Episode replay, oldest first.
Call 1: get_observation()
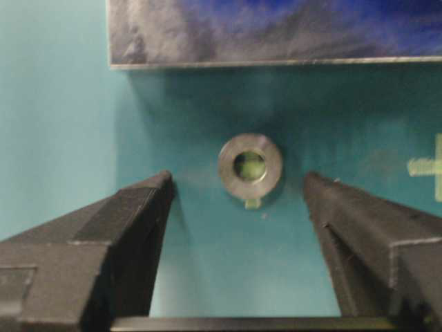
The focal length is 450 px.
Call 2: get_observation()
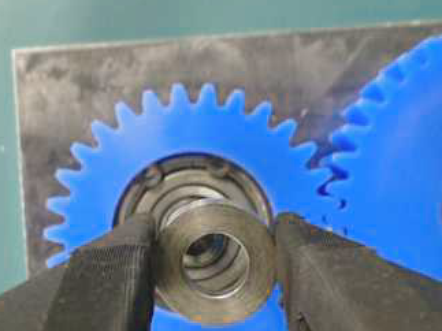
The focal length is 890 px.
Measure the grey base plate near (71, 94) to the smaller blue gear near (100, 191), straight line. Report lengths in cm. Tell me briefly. They're about 4.7 cm apart.
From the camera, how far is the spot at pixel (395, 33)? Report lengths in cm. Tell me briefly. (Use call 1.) I'd estimate 13.6 cm.
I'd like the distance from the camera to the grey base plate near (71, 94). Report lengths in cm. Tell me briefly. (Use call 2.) It's roughly 22.1 cm from the lens.
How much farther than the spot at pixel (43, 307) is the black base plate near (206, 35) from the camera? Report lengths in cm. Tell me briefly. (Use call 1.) 5.9 cm farther.
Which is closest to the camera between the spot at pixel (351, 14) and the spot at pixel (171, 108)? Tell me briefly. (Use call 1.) The spot at pixel (351, 14), it seems.
